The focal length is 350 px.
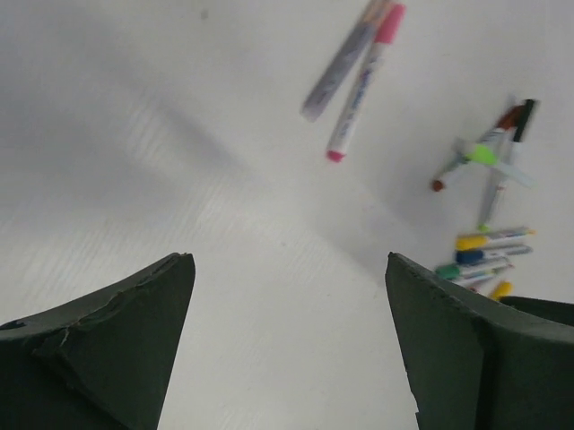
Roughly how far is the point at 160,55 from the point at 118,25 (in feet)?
0.080

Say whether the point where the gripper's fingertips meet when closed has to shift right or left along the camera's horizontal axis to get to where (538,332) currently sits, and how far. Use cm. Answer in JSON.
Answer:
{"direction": "right", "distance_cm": 4.8}

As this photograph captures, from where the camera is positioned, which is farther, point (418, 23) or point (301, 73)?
point (418, 23)

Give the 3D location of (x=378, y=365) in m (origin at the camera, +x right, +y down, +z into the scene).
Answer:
(0.097, 0.156, 0.372)

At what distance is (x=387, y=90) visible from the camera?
280 millimetres

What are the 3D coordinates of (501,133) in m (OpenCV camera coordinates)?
(0.215, -0.086, 0.350)

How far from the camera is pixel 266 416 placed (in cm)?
31.4

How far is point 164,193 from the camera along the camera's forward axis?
0.220 m

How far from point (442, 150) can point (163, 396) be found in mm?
308

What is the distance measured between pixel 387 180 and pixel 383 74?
0.087m

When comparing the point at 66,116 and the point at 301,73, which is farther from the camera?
the point at 301,73

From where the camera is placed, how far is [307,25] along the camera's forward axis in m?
0.234

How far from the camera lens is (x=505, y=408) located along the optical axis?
6.8cm

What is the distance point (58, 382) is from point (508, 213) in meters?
0.462

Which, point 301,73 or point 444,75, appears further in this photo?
point 444,75

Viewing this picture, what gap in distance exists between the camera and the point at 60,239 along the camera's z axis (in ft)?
0.653

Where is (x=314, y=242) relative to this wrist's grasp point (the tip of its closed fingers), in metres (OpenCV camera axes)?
(0.022, 0.001, 0.137)

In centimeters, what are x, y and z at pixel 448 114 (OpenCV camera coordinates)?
(14.8, -9.6, 32.0)

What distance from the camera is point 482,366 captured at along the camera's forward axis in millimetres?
74

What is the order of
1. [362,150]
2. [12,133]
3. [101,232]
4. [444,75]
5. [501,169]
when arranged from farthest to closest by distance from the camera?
[501,169]
[444,75]
[362,150]
[101,232]
[12,133]

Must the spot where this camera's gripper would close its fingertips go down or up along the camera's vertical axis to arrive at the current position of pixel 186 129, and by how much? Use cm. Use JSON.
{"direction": "up", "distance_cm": 7.3}

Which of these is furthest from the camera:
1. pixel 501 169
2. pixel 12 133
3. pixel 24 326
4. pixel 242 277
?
pixel 501 169

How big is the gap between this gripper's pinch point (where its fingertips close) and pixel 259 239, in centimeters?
11.4

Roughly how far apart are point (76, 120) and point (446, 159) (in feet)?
0.995

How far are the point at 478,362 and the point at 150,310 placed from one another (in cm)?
8.9

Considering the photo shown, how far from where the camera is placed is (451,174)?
13.04 inches

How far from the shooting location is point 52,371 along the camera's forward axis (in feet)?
0.208
